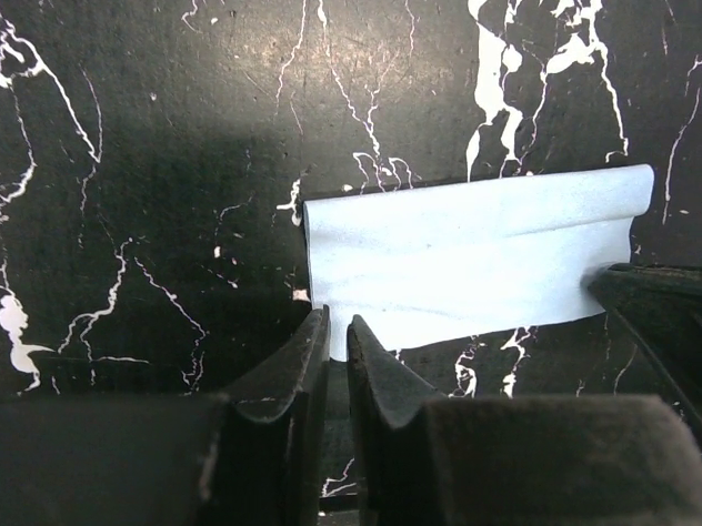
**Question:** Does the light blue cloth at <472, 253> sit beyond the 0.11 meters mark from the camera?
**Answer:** Yes

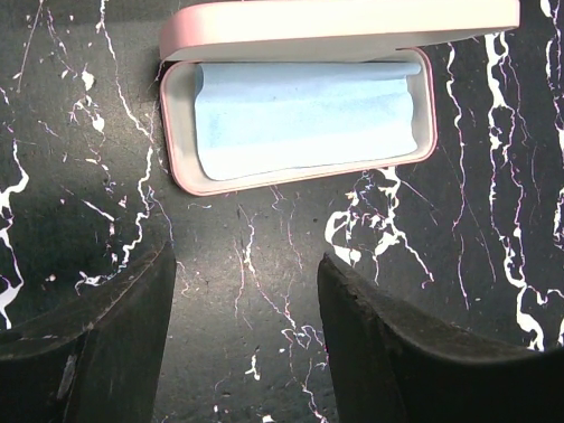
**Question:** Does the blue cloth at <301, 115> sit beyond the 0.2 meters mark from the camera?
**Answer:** Yes

